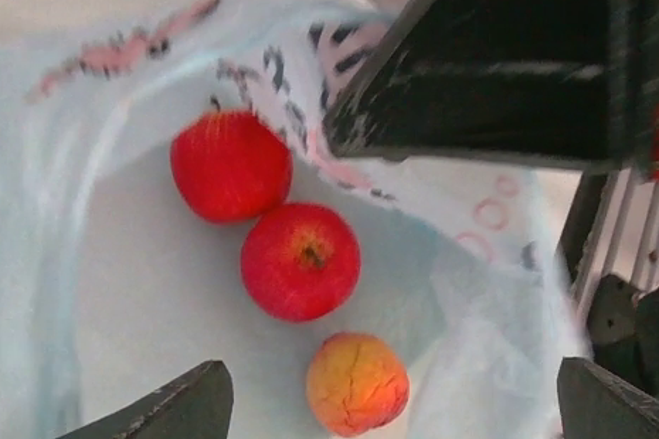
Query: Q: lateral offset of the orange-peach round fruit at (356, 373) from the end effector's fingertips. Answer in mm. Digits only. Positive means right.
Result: -24
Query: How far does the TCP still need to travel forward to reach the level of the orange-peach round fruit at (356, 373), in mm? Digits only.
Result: 122
